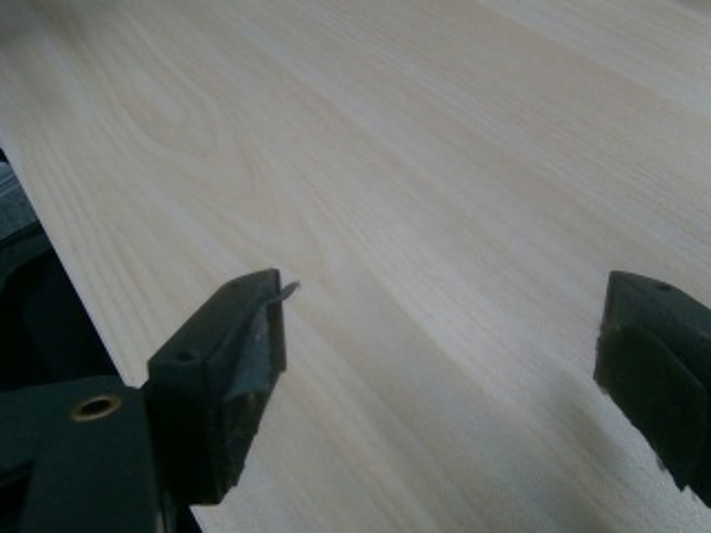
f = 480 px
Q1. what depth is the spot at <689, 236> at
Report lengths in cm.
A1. 13.0 cm

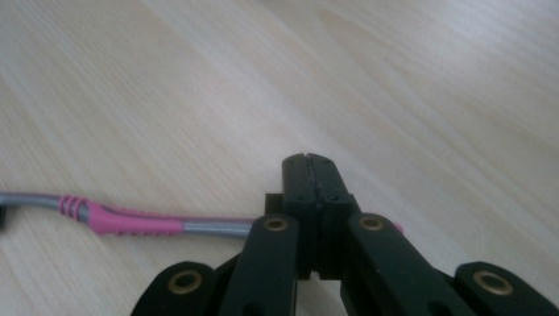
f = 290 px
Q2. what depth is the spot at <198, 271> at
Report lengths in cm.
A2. 5.8 cm

